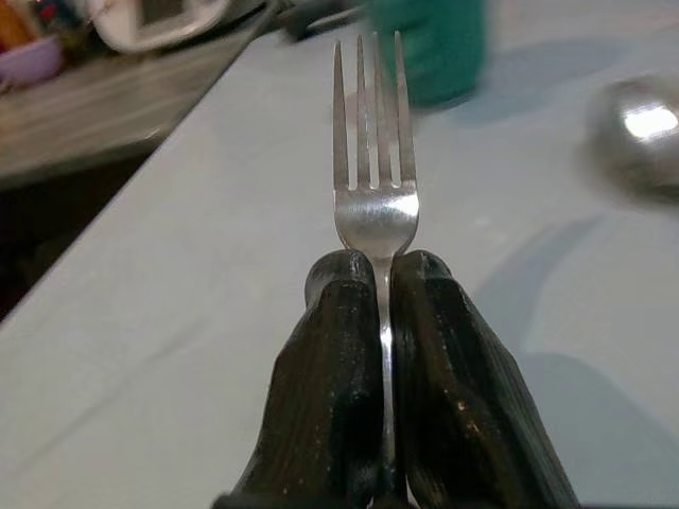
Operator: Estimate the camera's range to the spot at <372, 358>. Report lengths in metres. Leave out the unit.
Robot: 0.064
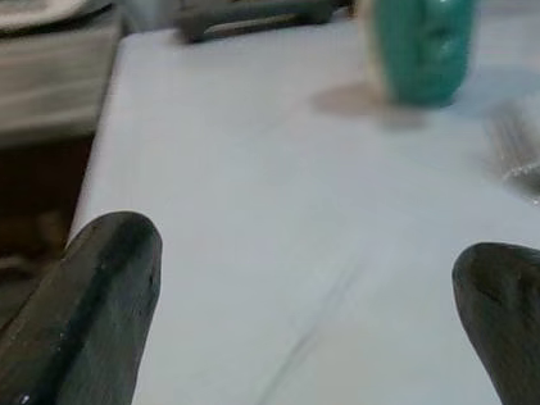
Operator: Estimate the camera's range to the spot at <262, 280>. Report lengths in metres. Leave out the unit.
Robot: 0.198
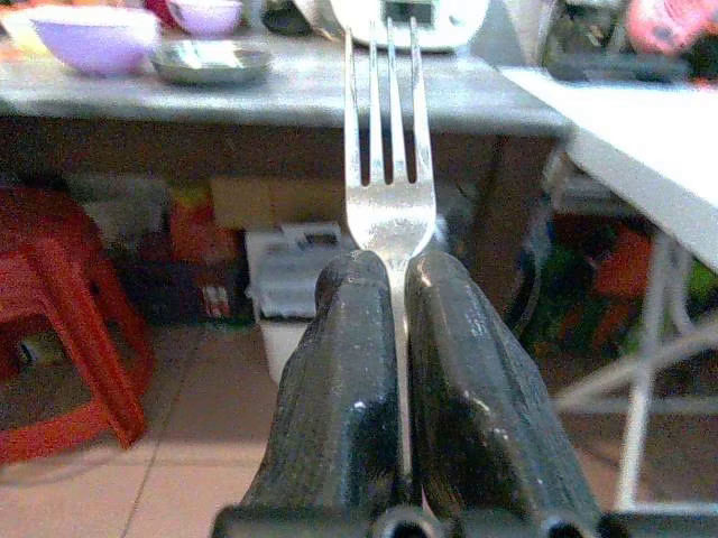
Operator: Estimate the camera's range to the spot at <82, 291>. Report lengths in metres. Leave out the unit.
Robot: 0.762
